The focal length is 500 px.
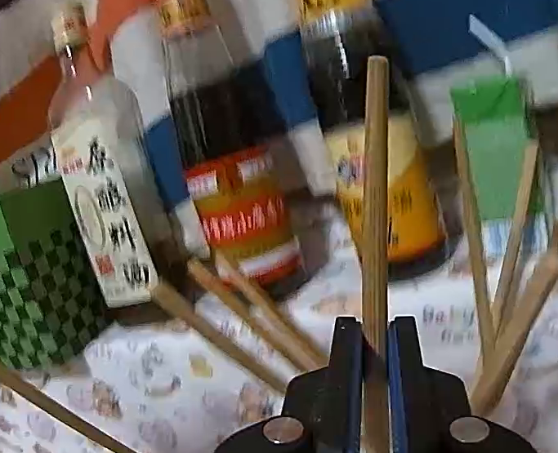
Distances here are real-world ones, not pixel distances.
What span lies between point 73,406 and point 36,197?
175mm

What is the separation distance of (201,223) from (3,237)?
0.494 ft

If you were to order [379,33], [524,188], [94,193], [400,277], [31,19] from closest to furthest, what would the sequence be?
[524,188]
[379,33]
[400,277]
[94,193]
[31,19]

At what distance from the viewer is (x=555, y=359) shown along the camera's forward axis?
264mm

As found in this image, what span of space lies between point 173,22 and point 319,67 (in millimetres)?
111

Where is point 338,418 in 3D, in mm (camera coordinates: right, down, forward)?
(10, 34, 84)

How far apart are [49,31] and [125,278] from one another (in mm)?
244

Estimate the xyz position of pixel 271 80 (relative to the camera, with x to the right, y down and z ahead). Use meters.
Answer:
(-0.007, -0.101, 0.340)

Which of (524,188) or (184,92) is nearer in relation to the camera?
(524,188)

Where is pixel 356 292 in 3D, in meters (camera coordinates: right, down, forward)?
(0.048, 0.042, 0.312)

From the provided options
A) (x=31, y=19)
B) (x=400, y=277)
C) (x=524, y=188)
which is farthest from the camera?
(x=31, y=19)

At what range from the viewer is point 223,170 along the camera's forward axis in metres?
0.323

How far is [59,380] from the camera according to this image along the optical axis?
15.01 inches

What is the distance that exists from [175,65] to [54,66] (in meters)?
0.184

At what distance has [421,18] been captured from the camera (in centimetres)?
30.2

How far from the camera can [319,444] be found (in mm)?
79

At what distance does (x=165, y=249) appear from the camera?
37.9 centimetres

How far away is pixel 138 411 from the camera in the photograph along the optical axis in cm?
36.6

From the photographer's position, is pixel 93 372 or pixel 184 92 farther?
pixel 93 372

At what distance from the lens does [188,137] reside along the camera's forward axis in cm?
33.0

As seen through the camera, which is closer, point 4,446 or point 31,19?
point 31,19

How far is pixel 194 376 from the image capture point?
0.339 metres

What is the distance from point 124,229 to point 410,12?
251 mm
